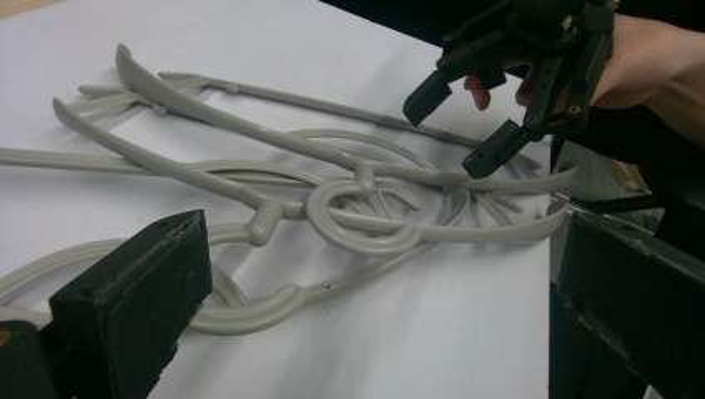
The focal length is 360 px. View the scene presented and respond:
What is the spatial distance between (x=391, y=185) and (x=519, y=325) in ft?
0.402

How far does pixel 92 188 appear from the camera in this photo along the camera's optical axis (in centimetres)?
22.6

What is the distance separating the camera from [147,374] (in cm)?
6.6

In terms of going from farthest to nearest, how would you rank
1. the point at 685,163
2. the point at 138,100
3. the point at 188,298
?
the point at 685,163 → the point at 138,100 → the point at 188,298

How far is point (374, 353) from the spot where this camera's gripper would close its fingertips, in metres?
0.114

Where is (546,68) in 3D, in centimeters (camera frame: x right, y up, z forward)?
(12.1, 8.2, 22.4)

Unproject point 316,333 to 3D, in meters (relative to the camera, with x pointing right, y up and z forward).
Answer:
(-0.020, -0.073, 0.198)

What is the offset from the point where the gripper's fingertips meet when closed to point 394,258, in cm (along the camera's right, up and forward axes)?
(1.7, -3.0, 11.7)

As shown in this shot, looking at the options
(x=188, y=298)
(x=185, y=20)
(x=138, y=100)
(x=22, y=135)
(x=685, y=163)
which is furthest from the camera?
(x=185, y=20)

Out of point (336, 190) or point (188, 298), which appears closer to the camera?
point (188, 298)

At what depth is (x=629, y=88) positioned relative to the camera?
271 millimetres

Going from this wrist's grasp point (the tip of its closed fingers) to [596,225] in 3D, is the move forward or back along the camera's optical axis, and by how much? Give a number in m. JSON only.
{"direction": "back", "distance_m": 0.035}

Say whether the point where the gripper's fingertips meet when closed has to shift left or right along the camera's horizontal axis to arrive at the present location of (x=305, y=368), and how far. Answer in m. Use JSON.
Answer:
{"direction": "left", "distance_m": 0.034}

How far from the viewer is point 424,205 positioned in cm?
27.9

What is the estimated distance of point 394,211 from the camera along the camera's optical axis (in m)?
0.266

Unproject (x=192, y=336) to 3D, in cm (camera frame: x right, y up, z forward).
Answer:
(-8.2, -7.0, 18.3)

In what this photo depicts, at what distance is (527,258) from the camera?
26.6 centimetres

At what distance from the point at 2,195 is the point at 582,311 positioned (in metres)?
0.290

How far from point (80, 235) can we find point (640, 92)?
0.402m

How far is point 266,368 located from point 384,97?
0.910 feet

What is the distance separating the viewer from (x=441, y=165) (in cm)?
31.6

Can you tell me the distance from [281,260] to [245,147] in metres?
0.105

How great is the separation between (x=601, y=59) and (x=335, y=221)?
0.615ft

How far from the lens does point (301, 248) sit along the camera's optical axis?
23.1 cm

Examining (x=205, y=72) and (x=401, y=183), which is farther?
(x=205, y=72)

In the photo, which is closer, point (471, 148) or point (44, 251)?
point (44, 251)

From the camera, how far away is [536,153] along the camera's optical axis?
356 millimetres
